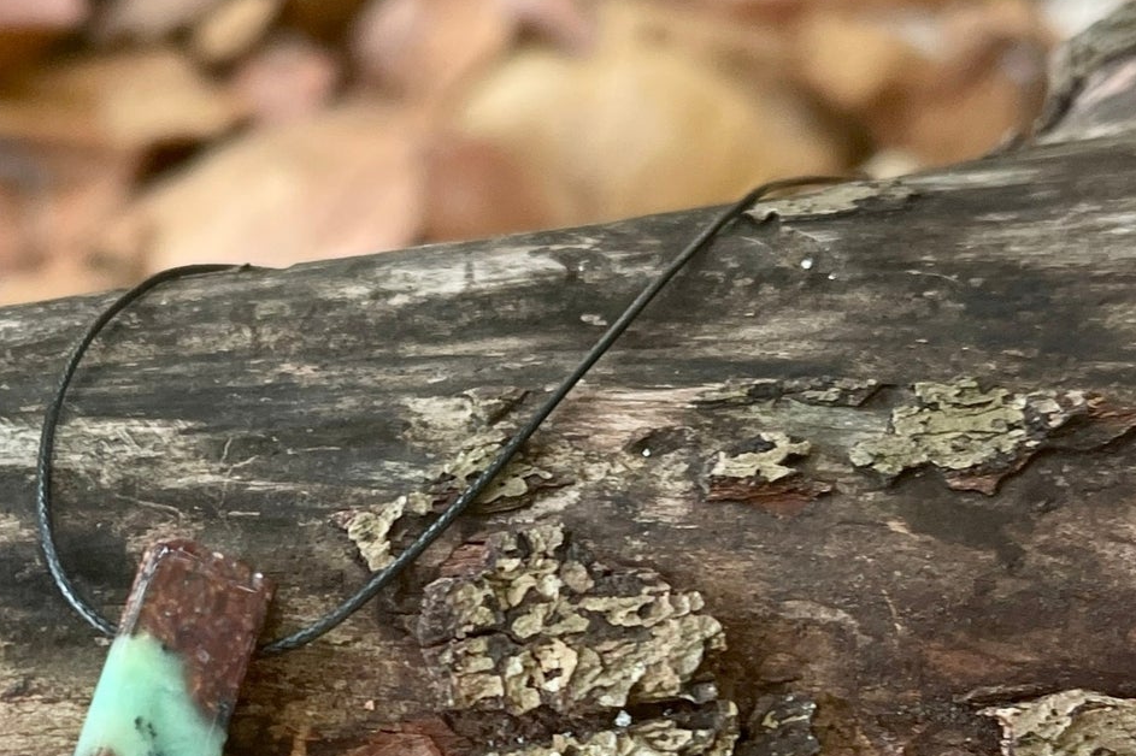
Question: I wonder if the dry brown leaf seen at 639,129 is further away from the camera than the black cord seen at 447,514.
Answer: yes

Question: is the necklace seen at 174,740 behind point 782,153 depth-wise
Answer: no

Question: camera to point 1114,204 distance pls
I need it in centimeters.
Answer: Maybe 21.3 centimeters.

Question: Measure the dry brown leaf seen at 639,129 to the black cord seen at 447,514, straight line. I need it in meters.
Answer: I get 0.235 meters.

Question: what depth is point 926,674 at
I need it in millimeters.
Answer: Approximately 196 millimeters.

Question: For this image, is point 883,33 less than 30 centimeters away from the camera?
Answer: no

